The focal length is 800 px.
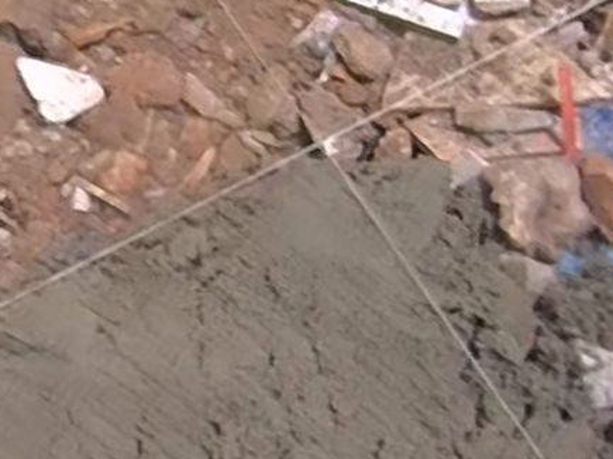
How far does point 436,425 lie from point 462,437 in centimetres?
1.8

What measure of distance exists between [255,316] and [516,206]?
0.693 feet

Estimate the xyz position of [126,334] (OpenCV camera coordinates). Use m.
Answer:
(-0.120, 0.070, 0.531)

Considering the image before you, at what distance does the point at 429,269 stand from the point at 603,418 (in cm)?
15.1

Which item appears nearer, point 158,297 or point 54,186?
point 158,297

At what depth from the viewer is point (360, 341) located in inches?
20.36

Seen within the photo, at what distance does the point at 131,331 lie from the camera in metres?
0.53

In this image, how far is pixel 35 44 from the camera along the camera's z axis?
0.64m

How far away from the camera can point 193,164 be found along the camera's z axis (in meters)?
0.63

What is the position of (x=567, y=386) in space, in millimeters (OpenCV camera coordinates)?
(170, 102, 525)

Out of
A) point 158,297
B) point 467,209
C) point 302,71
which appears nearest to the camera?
point 158,297

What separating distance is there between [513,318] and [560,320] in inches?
2.01

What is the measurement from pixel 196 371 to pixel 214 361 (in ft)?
0.04

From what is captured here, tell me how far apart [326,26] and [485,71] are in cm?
13.7

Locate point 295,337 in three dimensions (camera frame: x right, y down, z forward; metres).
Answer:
(-0.007, 0.070, 0.521)

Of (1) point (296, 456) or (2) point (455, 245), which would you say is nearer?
(1) point (296, 456)

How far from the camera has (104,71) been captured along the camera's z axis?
653 mm

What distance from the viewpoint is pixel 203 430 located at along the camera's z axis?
0.50 meters

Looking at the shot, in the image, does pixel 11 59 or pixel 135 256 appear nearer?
pixel 135 256

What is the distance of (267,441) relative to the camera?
0.49 m

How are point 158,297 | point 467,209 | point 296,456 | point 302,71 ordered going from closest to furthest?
point 296,456, point 158,297, point 467,209, point 302,71

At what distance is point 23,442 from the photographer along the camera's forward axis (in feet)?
1.63

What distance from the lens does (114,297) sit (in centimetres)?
54.5
